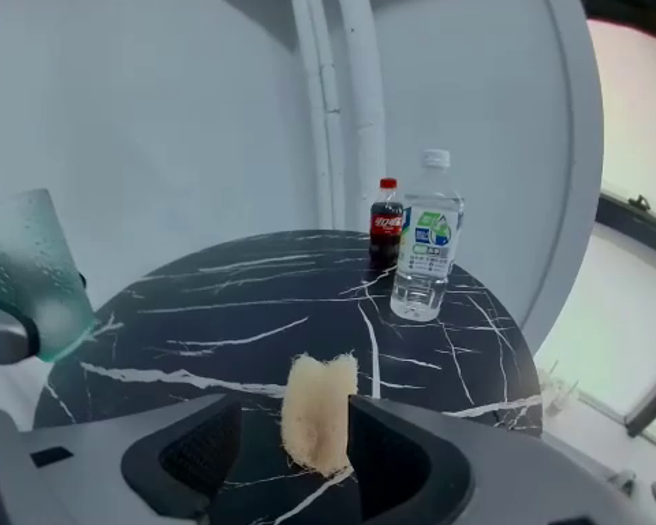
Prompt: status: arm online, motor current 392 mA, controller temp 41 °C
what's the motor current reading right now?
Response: the motor current is 392 mA.

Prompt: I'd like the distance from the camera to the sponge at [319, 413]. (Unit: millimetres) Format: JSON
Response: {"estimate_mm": 124}

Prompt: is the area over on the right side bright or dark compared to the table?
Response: much brighter

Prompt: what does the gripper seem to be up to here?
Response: picking up or placing a loofah

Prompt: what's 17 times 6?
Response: it's 102

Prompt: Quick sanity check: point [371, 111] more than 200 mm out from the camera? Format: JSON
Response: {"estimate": true}

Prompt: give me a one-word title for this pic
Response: tabletop

